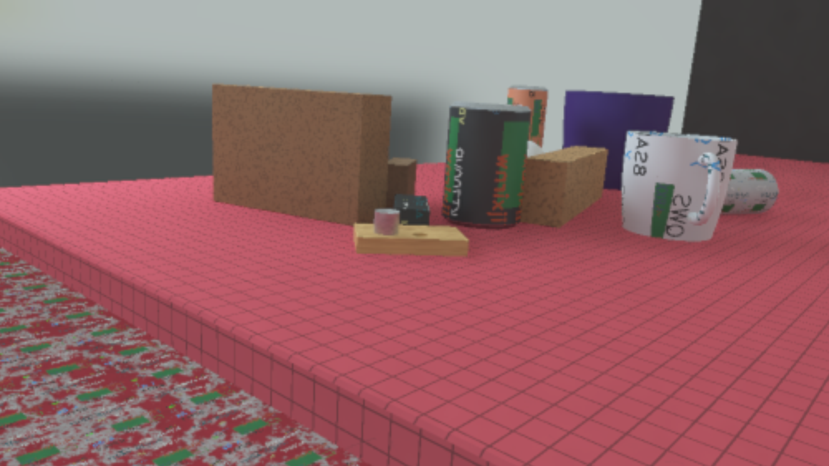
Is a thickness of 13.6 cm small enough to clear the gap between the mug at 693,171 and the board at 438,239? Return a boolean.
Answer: true
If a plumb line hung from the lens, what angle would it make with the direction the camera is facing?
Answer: 78°
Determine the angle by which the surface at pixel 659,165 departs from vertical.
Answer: 2°
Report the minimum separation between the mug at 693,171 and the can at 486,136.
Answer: 9.8 cm
